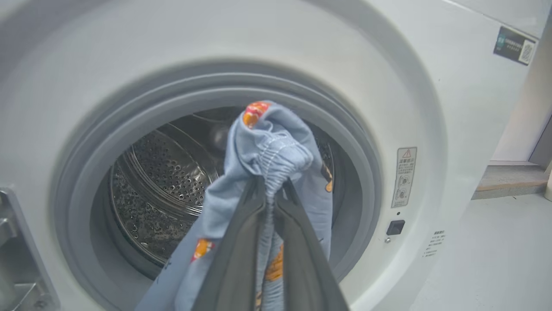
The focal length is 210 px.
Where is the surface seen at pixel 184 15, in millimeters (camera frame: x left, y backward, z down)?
(61, -141, -90)

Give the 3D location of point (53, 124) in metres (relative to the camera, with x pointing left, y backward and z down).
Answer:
(0.160, -0.147, -0.018)

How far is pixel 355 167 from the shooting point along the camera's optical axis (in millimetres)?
230

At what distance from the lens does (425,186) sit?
0.866ft

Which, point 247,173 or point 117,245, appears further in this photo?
point 117,245

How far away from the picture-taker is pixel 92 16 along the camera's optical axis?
12.8 centimetres

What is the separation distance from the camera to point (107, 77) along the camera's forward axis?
145mm

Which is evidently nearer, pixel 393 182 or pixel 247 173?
pixel 247 173

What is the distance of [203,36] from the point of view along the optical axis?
0.150m

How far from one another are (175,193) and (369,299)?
0.485 meters

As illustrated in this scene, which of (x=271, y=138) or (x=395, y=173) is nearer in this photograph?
(x=271, y=138)

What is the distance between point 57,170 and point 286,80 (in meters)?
0.195

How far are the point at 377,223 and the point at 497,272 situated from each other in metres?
1.093

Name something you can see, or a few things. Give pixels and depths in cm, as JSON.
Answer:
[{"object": "washing machine", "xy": [409, 87], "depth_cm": 20.4}, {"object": "clothes", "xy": [276, 142], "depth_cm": 9.6}]

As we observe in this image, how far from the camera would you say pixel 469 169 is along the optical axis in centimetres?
25.7

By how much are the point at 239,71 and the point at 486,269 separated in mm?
1314

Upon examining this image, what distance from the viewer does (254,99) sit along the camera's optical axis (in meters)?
0.176

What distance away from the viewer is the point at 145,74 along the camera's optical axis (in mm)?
151
